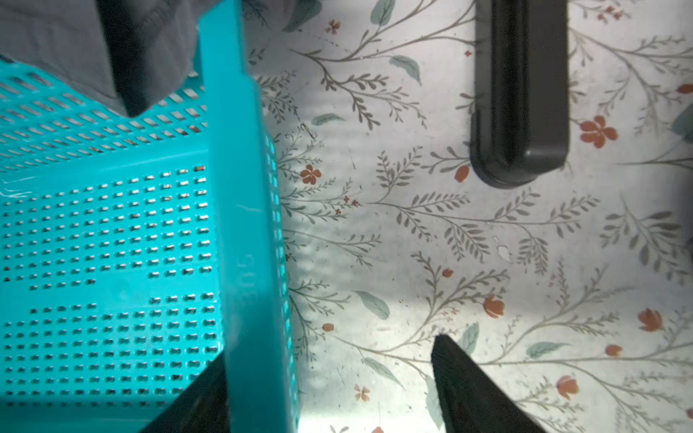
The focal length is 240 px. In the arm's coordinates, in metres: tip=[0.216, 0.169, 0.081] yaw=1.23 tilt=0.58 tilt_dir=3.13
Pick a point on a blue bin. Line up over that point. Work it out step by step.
Blue bin: at (143, 281)
Where the gripper would land: (366, 302)
Gap right in the picture ≈ -0.167 m
Gap up in the picture ≈ 0.008 m
Picture right, in the arm's axes = (cos(yaw), sin(yaw)) = (cos(1.23), sin(1.23)) = (0.334, 0.942)
Picture up, in the arm's axes = (-sin(yaw), cos(yaw)) = (-0.942, 0.334)
Move = gap right × picture right + gap up × picture up = -0.167 × (0.334, 0.942) + 0.008 × (-0.942, 0.334) = (-0.063, -0.155) m
New position = tip + move = (0.216, 0.169) + (-0.063, -0.155) = (0.153, 0.014) m
Length of the move = √((-0.063)² + (-0.155)²) = 0.167 m
Lined up to begin with (within 0.02 m)? 0.167 ≥ 0.02, so no
